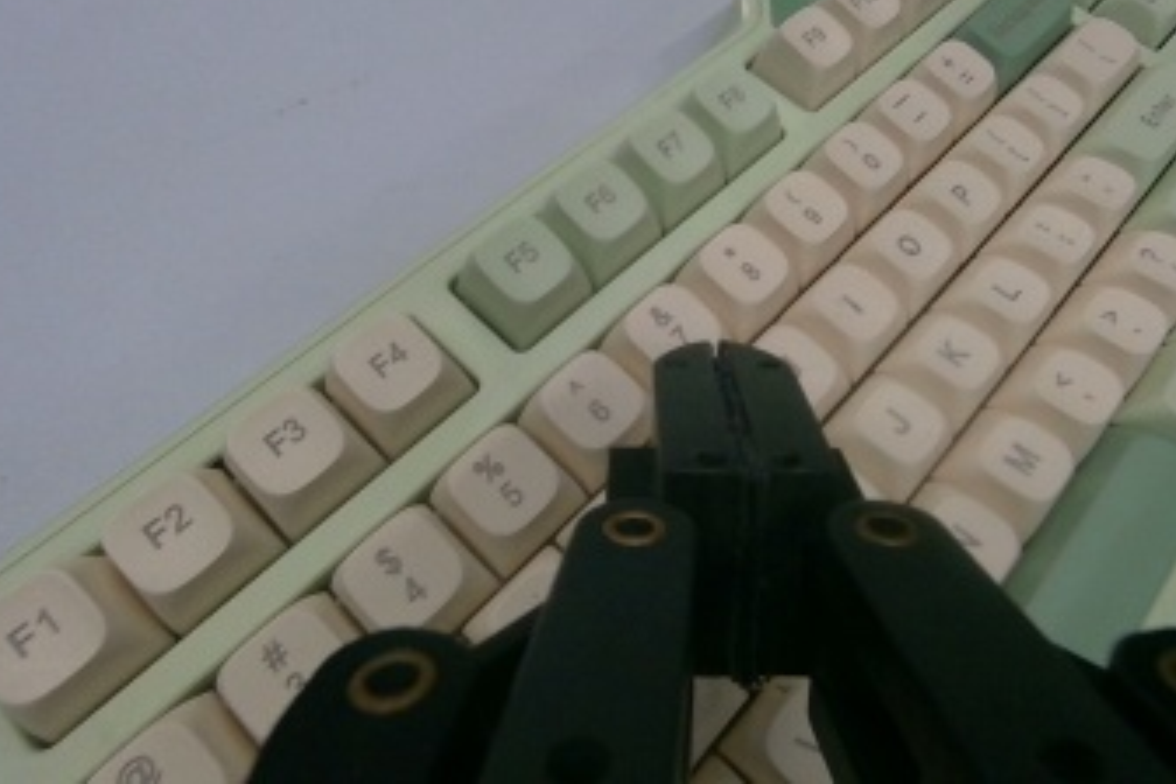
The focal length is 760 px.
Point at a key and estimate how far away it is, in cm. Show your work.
Pixel: (57, 642)
Opposite edges: (19, 590), (107, 698)
Size in pixels = √((107 - 19)² + (698 - 590)²) = 139 px
Physical size ≈ 1.8 cm
Distance = focal length × physical size / size in pixels = 760 × 1.8 / 139 = 9.8 cm
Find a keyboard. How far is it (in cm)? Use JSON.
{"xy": [995, 180], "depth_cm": 15.7}
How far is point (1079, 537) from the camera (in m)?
0.120
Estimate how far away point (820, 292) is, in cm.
13.7
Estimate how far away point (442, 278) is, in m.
0.138
